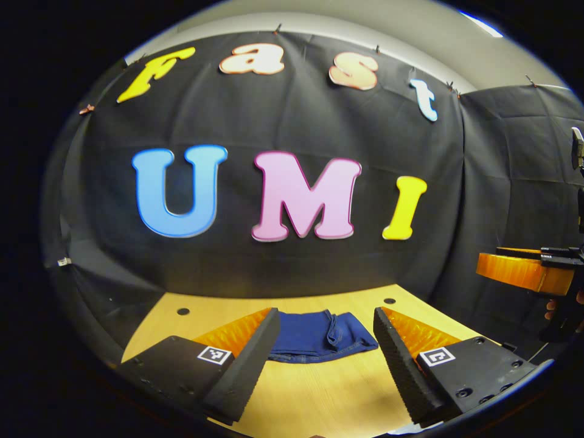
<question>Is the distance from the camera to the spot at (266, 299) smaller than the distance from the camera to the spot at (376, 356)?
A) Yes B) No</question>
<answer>B</answer>
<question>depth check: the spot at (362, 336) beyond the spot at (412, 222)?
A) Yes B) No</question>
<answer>B</answer>
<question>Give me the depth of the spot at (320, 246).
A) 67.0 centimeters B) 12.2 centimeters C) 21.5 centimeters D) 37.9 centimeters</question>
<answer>A</answer>
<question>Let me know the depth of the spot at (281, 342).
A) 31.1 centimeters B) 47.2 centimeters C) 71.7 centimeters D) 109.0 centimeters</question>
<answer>B</answer>
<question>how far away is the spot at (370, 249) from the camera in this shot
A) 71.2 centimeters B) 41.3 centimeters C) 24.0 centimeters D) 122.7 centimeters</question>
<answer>A</answer>
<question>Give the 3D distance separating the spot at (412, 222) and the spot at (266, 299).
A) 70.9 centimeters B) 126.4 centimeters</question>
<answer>A</answer>
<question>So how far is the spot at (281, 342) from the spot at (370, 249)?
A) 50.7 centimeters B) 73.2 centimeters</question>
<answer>A</answer>
